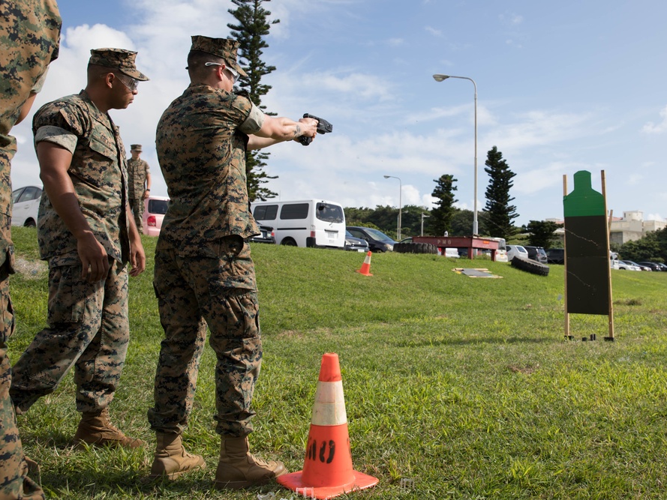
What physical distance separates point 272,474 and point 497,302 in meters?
12.1

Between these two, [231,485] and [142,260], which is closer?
[231,485]

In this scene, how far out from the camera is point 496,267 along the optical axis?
21.8 metres

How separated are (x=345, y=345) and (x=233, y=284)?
15.4ft

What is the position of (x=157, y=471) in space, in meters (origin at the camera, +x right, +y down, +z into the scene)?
(-0.84, 1.06, 2.82)

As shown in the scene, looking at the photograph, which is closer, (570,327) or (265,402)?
(265,402)

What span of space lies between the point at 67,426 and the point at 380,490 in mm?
1992

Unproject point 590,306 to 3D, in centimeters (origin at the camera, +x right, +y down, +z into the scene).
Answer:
(350, 78, 785)

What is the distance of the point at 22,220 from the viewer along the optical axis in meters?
16.8

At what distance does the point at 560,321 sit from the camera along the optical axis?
9.73 metres

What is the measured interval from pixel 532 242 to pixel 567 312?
47.7 m

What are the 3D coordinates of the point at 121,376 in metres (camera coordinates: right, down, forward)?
(-1.79, 1.07, 4.99)

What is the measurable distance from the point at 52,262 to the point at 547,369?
4140 millimetres

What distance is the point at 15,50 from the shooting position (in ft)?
6.07

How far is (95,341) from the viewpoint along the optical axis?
3205mm

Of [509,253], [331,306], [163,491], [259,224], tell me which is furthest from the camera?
[509,253]

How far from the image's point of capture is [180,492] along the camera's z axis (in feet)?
8.81

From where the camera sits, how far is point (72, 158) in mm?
3143

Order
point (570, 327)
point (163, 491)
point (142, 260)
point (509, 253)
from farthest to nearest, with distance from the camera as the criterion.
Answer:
point (509, 253) > point (570, 327) > point (142, 260) > point (163, 491)

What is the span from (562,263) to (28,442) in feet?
134

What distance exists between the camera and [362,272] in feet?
49.2

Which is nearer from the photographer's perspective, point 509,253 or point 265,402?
point 265,402

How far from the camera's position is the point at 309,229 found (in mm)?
20046
